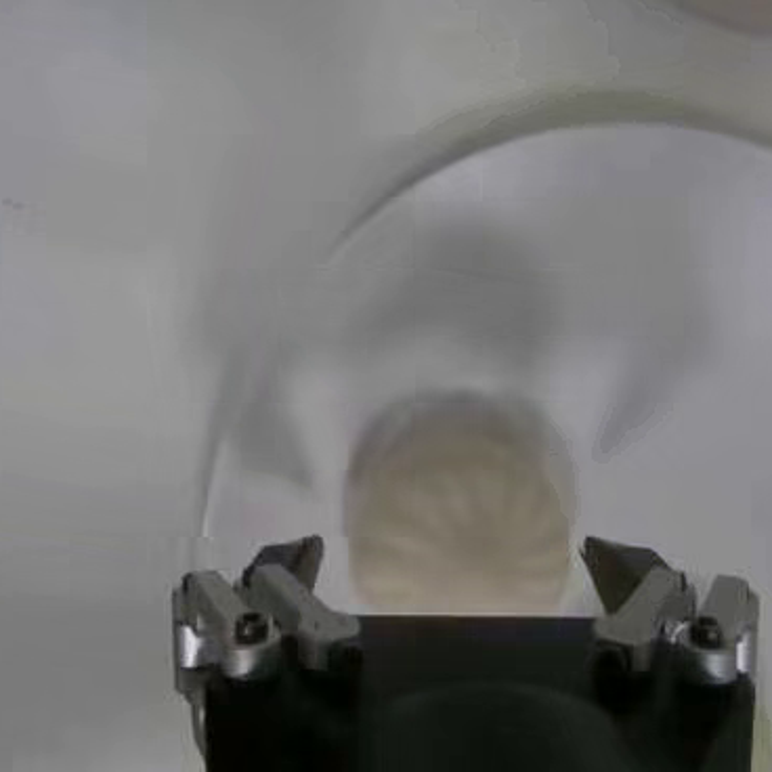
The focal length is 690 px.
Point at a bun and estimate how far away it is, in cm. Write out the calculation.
Position in the image: (462, 504)
Endpoints: (342, 503), (575, 503)
Apparent size = 575 − 342 = 233 px
Actual size ≈ 8.8 cm
Distance = focal length × actual size ÷ apparent size = 690 × 8.8 ÷ 233 = 26.1 cm
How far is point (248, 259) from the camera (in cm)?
25.4
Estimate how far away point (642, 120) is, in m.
0.266
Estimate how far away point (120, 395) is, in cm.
25.0
